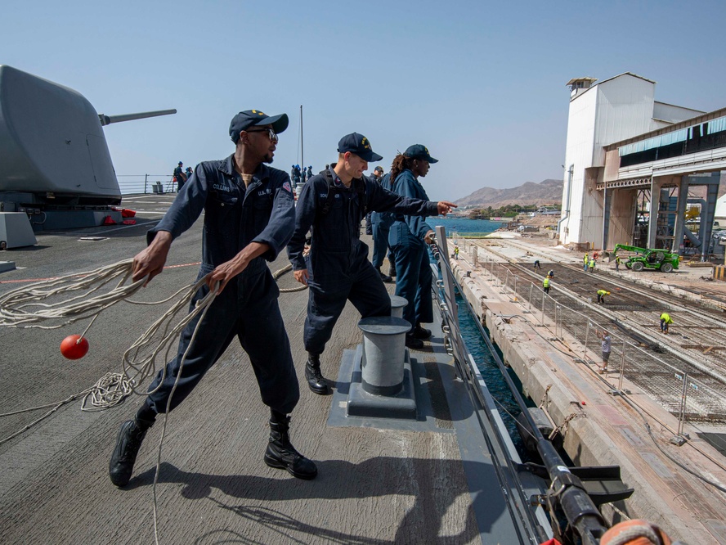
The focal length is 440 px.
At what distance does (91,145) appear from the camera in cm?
1373

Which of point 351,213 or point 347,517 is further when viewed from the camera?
point 351,213

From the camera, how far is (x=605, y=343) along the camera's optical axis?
955cm

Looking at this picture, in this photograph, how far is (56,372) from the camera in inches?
136

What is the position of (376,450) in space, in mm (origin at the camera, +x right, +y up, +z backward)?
(78, -1046, -2599)

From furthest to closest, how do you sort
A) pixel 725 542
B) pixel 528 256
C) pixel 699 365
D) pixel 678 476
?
pixel 528 256, pixel 699 365, pixel 678 476, pixel 725 542

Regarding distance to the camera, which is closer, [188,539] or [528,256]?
[188,539]

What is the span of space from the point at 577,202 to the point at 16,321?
3738 cm

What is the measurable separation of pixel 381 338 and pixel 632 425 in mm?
6612

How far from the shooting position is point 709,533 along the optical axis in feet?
16.2

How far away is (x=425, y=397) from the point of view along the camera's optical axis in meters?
3.26

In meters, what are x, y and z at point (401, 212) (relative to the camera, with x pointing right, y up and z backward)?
(0.30, 0.48, -3.55)

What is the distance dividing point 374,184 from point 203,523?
247 centimetres

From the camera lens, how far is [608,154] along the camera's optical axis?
3250 centimetres

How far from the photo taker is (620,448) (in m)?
6.61

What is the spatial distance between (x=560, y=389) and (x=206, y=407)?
7.85 m

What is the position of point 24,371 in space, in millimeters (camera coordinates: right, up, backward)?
(-2700, -791, -3434)

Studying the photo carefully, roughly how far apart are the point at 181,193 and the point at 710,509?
681 cm

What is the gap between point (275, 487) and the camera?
2.25 metres

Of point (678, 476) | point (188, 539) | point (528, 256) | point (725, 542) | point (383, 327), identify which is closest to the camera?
point (188, 539)

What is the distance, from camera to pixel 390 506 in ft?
7.03

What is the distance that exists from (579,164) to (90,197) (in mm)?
33032
